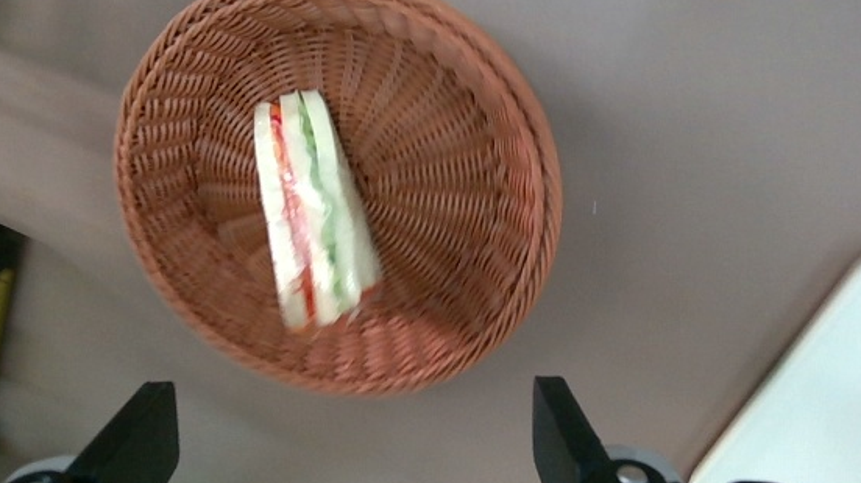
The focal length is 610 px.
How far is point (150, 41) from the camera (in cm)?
42.6
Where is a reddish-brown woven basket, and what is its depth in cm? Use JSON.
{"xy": [485, 142], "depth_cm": 40.5}
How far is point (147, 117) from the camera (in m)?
0.387
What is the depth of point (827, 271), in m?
0.415
